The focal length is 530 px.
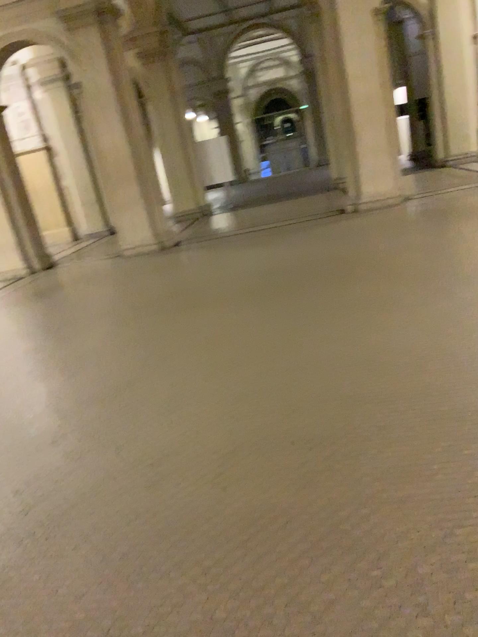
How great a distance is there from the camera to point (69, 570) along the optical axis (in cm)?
208

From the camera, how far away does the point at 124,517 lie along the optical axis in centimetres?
232

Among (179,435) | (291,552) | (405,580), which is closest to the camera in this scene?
(405,580)

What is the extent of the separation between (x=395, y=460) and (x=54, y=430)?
211 centimetres

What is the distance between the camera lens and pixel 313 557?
186cm

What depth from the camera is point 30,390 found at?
4.11 m

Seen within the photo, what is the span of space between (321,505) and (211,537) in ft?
1.48

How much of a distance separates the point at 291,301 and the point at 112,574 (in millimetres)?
3163

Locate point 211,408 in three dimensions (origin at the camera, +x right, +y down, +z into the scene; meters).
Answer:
(-0.16, 0.58, 3.18)

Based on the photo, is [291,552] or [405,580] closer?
[405,580]

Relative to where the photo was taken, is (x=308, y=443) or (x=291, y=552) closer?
(x=291, y=552)

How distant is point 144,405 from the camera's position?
3404 mm

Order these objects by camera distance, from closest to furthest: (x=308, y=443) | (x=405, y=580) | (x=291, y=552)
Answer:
(x=405, y=580) < (x=291, y=552) < (x=308, y=443)

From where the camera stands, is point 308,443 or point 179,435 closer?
point 308,443

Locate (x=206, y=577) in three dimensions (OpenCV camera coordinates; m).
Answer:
(-0.11, 0.94, 1.88)

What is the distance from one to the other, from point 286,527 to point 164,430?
45.9 inches

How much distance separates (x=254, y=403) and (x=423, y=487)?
123cm

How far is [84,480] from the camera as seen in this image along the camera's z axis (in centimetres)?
270

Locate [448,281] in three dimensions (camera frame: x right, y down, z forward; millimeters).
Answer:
(1750, -253, 4414)

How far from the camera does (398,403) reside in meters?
2.75

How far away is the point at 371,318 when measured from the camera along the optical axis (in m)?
4.00

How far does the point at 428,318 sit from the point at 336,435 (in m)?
1.56

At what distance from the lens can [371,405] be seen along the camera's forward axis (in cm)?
280
